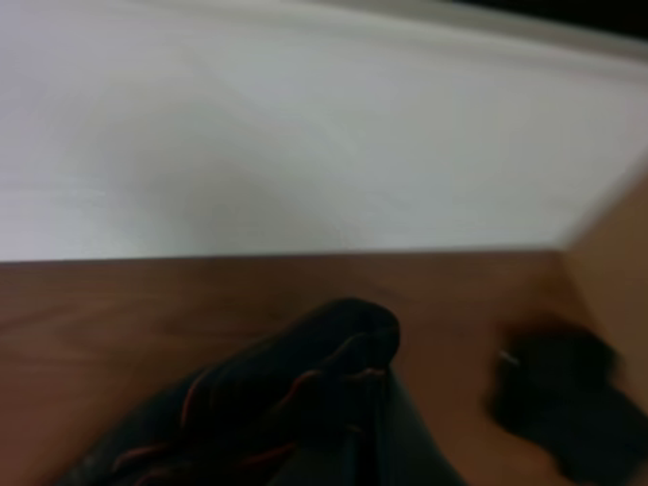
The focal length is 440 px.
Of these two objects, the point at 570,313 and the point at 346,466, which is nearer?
the point at 346,466

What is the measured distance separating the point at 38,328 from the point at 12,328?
25 mm

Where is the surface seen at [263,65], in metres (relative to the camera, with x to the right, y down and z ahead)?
(-0.055, -0.165, 0.411)

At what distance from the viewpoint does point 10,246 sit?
21.81 inches

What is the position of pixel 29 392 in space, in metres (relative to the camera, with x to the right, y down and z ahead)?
(-0.317, 0.161, 0.499)

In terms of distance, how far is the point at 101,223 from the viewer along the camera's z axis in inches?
21.57

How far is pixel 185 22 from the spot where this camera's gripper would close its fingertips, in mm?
370

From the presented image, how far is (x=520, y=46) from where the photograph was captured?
43.7 centimetres

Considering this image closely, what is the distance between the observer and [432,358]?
24.44 inches

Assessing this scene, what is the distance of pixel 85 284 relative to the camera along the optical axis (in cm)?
58.4

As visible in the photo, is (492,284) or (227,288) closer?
(227,288)

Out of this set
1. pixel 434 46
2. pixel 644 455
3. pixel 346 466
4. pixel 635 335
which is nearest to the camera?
pixel 346 466

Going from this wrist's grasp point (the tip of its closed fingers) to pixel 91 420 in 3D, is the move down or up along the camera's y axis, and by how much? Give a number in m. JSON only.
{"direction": "down", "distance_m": 0.157}

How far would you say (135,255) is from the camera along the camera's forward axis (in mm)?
611

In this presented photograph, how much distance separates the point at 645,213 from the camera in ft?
2.10

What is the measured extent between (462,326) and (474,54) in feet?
1.31

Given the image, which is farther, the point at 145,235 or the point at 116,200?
the point at 145,235

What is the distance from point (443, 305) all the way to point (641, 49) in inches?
16.88

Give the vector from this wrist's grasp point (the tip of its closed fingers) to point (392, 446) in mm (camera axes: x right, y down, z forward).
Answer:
(2, -5, -31)

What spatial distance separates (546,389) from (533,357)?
45 mm

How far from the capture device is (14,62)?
37.6 centimetres

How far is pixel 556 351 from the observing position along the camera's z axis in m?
0.59

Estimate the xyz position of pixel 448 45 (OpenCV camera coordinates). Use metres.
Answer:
(0.124, -0.196, 0.422)

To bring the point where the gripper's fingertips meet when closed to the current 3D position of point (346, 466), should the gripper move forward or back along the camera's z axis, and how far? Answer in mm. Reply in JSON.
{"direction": "back", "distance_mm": 33}

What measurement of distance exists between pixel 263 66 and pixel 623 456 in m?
0.64

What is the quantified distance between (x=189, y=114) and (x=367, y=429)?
16.82 inches

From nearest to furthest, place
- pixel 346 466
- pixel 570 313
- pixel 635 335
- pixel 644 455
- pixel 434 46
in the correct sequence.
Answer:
pixel 346 466 → pixel 434 46 → pixel 644 455 → pixel 635 335 → pixel 570 313
